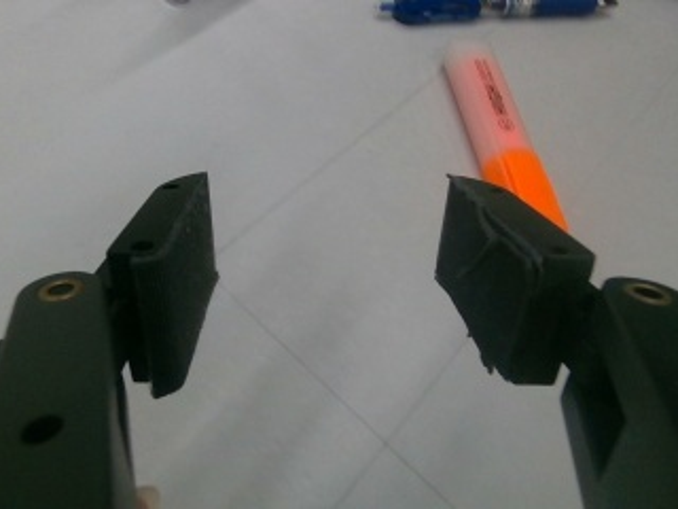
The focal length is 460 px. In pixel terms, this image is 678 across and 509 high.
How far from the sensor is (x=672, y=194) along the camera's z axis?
228 millimetres

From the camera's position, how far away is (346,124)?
21.9 cm

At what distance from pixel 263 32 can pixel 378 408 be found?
0.650 ft

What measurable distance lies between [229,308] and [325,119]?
0.10 m

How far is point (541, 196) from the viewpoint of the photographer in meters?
0.20

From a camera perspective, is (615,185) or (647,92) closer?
(615,185)

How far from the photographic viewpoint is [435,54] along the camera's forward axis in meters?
0.25

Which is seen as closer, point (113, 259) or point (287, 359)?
point (113, 259)

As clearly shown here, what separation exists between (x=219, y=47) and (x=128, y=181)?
0.307 ft

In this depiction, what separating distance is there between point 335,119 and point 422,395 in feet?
0.43

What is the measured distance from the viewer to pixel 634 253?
0.21 metres

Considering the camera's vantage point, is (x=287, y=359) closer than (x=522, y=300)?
No

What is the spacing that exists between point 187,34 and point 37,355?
221 millimetres

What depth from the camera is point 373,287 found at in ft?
0.59

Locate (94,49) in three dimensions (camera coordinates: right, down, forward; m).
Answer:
(-0.124, -0.104, 0.220)

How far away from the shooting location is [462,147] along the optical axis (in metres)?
0.22

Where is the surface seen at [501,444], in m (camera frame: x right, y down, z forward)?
(0.054, 0.064, 0.159)

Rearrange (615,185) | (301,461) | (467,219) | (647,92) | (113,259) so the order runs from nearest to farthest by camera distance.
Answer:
(113,259), (467,219), (301,461), (615,185), (647,92)

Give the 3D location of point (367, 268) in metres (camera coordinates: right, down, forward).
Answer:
(0.011, 0.005, 0.183)

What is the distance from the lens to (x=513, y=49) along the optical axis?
26.4 centimetres

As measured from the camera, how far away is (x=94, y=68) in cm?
21.3

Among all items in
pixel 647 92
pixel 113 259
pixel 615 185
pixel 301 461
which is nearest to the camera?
pixel 113 259

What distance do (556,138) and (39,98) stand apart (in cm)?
24.8
